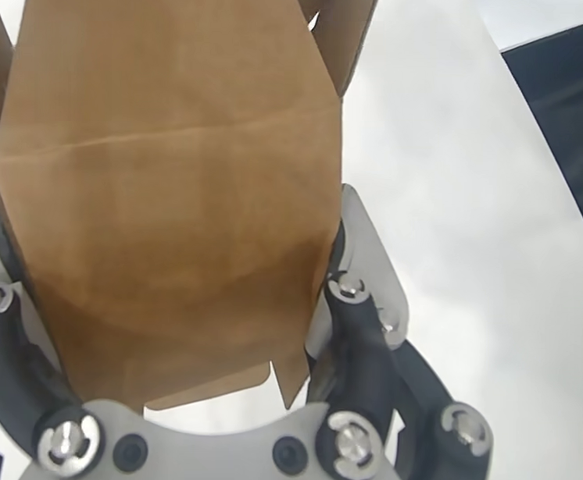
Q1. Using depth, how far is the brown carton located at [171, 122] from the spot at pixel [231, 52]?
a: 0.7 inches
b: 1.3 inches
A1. a

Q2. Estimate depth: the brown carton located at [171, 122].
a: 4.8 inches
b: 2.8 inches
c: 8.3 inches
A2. b

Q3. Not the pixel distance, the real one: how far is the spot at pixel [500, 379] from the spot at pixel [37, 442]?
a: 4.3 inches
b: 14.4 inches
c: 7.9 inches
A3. b

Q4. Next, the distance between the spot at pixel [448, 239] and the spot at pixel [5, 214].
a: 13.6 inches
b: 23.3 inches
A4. a

